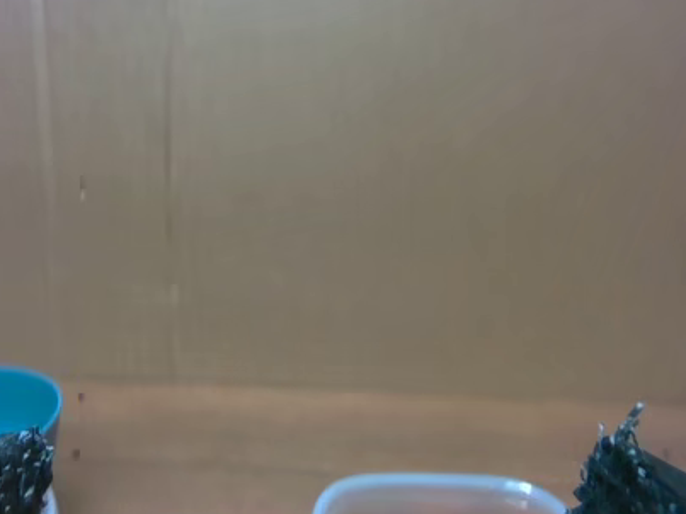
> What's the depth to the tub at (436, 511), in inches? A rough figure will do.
Roughly 14in.
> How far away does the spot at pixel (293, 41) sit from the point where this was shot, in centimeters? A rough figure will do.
Roughly 56cm from the viewpoint.
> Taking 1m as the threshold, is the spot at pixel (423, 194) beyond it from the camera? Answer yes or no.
No.
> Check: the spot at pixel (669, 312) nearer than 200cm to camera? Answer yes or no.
Yes.
